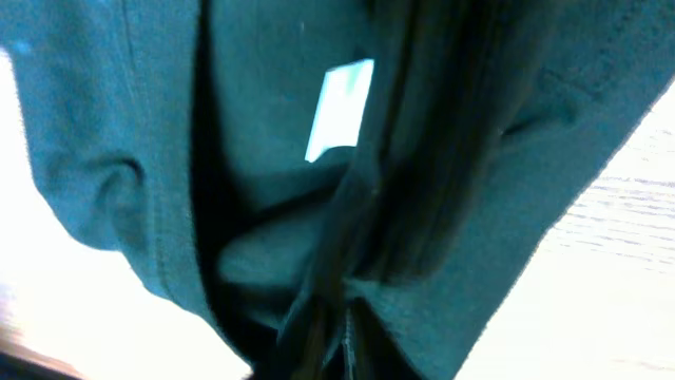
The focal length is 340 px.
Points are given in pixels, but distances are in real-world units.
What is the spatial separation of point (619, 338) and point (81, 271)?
1.068ft

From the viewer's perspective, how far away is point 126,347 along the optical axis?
27.0 centimetres

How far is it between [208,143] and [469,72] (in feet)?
0.38

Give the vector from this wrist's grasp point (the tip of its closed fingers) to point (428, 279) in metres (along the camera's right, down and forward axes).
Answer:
(0.045, 0.008, 0.066)

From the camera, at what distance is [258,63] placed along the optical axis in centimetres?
13.8

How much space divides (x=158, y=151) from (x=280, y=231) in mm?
70

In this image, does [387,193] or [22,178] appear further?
[22,178]

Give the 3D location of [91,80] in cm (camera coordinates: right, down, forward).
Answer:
(-11.4, -5.1, 15.9)

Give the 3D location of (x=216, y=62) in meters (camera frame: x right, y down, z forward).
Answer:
(-0.049, -0.052, 0.141)

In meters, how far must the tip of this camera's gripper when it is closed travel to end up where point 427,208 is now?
0.07

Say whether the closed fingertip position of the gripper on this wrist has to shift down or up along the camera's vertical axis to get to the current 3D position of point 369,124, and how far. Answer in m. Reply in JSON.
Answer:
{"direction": "up", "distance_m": 0.061}

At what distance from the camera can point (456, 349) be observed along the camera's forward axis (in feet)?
0.60

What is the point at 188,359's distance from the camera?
0.26 m

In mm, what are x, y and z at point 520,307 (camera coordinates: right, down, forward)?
(92, 59, 167)

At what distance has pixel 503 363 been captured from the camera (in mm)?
186

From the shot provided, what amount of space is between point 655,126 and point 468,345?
0.13 meters

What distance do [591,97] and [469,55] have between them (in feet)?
0.15

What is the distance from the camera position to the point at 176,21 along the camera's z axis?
13.6 cm

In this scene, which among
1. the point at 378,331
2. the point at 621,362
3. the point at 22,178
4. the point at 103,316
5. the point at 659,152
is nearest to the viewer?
the point at 378,331

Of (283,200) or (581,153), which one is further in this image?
(283,200)

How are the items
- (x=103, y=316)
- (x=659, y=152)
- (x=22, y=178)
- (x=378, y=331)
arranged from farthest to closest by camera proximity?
(x=103, y=316) → (x=22, y=178) → (x=659, y=152) → (x=378, y=331)

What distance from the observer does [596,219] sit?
5.54 inches

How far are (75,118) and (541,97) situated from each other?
0.21 metres

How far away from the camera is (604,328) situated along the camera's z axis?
16.2cm

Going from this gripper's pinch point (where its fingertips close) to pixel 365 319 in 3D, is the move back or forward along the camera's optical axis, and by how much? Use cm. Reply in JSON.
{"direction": "back", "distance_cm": 1.9}

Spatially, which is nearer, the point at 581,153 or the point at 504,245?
the point at 581,153

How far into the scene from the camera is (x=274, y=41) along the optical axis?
5.25 inches
